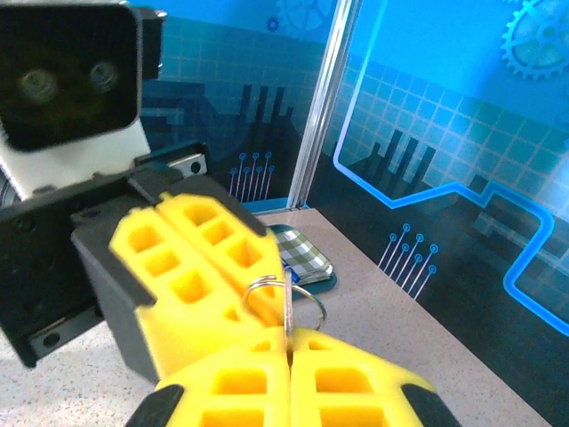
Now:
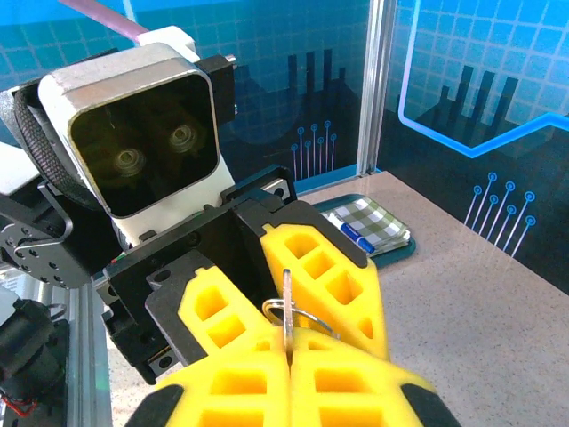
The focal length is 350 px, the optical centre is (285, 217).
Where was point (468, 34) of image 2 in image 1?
[402, 104]
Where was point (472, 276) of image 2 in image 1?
[382, 313]
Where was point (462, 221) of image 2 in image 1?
[377, 263]
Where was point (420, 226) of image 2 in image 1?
[341, 263]
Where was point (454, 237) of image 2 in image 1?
[369, 276]
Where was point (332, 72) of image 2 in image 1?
[280, 109]
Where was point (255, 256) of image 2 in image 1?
moved
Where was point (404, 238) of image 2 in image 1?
[327, 272]
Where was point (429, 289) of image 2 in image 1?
[345, 321]
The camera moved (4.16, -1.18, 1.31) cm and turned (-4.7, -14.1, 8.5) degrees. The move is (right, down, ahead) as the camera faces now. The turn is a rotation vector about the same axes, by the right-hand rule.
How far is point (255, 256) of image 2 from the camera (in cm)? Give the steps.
In image 1: it moved, so can't triangulate
Estimated depth ≈ 14.5 cm
